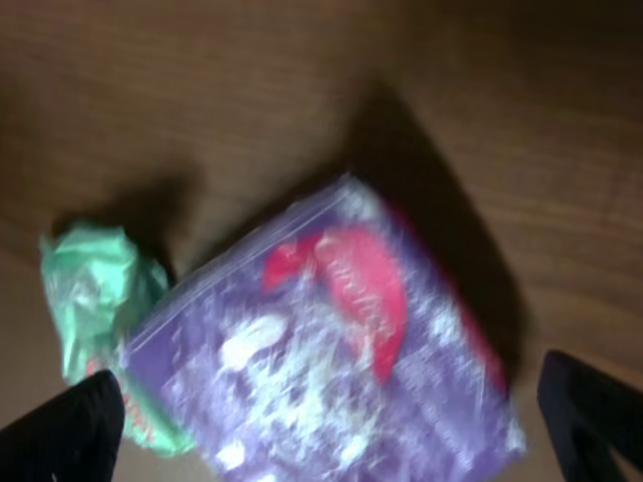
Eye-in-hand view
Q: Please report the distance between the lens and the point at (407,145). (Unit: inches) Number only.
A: 7.5
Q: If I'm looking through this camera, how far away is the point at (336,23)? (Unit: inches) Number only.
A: 7.3
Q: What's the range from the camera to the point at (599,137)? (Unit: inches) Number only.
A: 7.1
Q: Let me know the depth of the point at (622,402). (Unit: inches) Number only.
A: 2.8
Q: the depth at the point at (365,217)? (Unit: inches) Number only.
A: 5.6
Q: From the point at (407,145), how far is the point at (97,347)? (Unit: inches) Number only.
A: 6.3
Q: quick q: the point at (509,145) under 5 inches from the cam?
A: No.
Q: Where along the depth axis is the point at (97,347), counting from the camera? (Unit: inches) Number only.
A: 7.3
